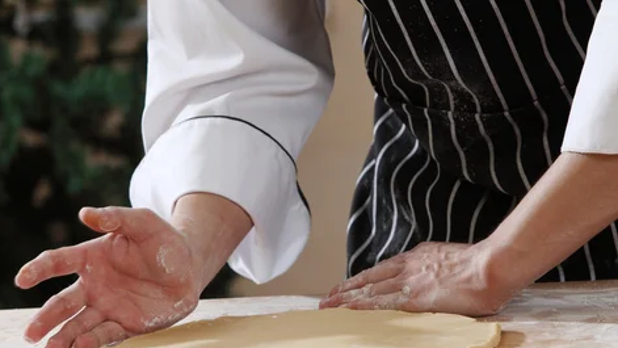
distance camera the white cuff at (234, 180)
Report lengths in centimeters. 152.2
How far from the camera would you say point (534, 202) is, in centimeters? 134.8
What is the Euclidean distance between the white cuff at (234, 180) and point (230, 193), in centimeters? 1.4
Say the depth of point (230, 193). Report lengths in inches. 59.7
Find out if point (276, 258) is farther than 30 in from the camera yes
